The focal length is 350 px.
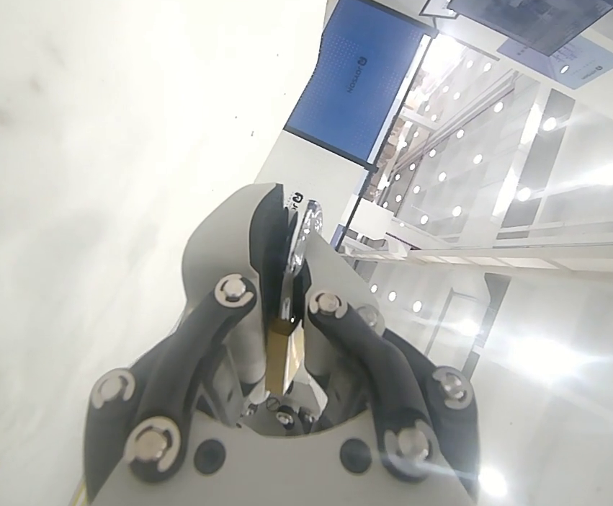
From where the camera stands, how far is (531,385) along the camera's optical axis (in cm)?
497.0

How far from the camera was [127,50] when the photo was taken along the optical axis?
0.498 ft

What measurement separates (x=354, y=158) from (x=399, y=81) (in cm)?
89.9

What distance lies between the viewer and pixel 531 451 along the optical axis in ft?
15.351

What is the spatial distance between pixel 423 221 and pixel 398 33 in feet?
19.041

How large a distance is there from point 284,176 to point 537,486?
4.972 meters

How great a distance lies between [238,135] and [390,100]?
3.242m

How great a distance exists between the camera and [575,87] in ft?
10.523

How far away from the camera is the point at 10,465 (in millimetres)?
264

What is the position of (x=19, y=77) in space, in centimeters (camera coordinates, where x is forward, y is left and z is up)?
(10.7, 10.1, 6.1)

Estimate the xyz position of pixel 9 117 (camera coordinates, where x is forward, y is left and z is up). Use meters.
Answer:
(0.112, 0.108, 0.049)

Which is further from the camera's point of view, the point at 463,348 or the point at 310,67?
the point at 463,348

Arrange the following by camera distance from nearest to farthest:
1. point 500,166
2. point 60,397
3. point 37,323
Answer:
1. point 37,323
2. point 60,397
3. point 500,166

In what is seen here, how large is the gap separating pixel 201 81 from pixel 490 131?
750.9 centimetres

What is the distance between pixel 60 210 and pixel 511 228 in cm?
697.7

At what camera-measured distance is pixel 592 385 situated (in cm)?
423.7

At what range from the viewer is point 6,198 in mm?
130

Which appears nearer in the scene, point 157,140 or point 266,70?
point 157,140

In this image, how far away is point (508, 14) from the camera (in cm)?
215.2

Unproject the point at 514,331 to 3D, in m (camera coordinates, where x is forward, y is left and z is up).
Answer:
(5.532, -3.244, -1.217)

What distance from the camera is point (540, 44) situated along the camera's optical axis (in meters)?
2.284

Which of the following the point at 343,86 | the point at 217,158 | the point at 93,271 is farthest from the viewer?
the point at 343,86

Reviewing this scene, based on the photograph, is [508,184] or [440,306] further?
[440,306]
